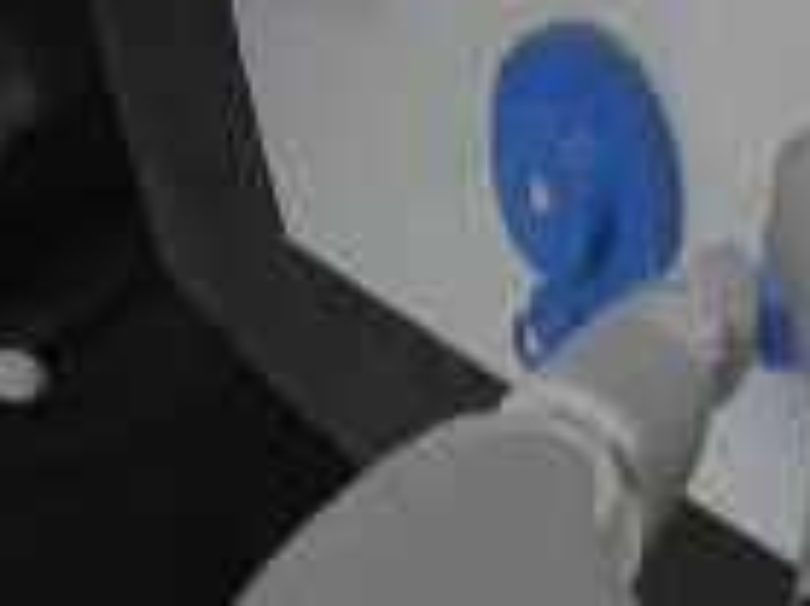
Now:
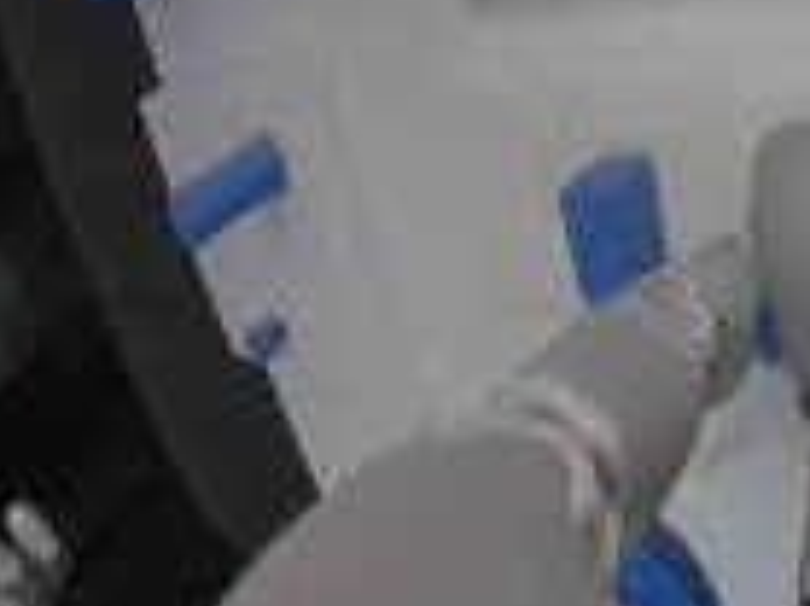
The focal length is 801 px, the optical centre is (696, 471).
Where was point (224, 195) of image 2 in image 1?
out of view
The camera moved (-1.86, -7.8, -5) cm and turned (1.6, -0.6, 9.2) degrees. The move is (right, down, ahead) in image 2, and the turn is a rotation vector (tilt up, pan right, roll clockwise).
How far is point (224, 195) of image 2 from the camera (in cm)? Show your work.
In image 1: out of view, so can't triangulate
Depth ≈ 20.7 cm
